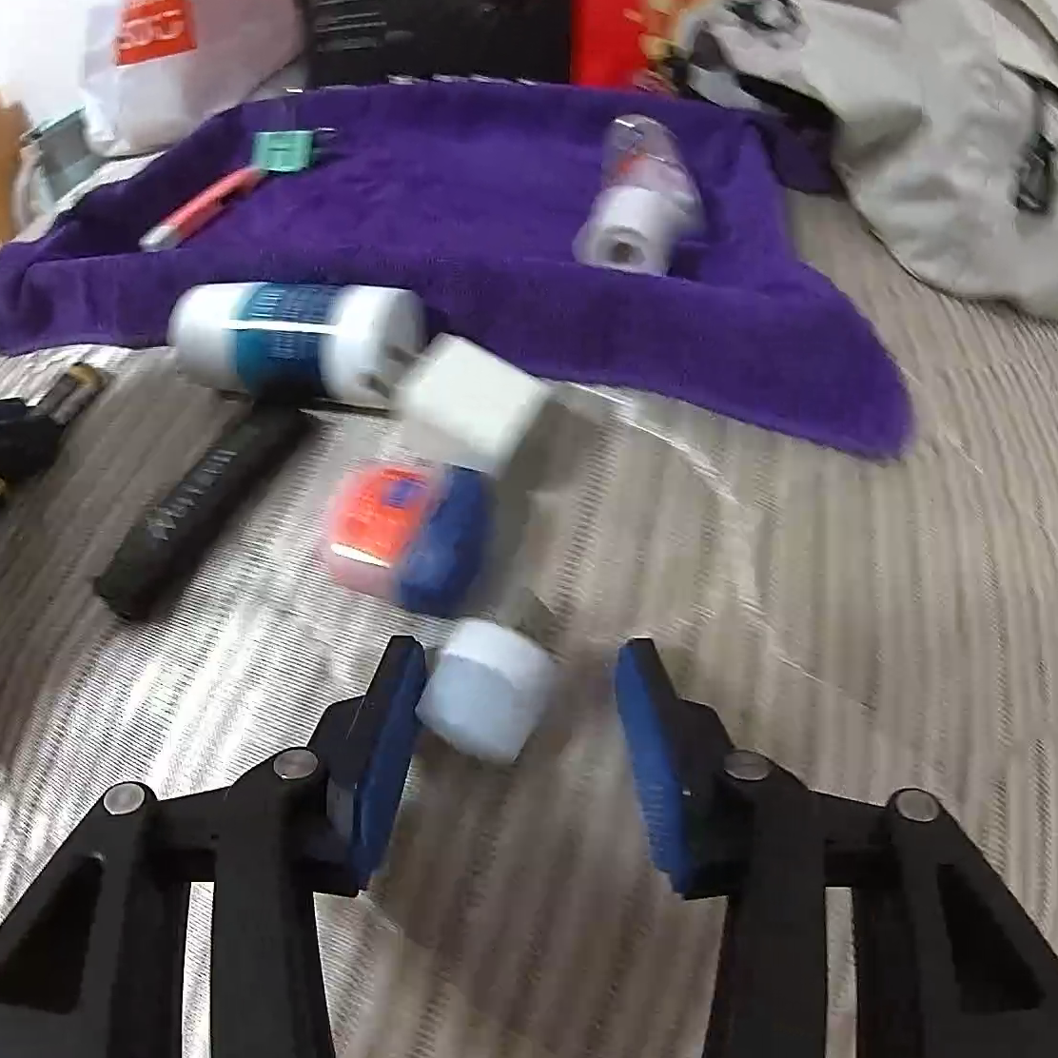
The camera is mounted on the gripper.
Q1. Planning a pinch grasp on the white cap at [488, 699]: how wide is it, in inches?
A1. 0.9 inches

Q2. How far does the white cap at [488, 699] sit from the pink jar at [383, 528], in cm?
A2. 4.5 centimeters

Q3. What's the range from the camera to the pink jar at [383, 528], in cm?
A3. 12.6 centimeters

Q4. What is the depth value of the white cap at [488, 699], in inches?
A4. 4.1 inches

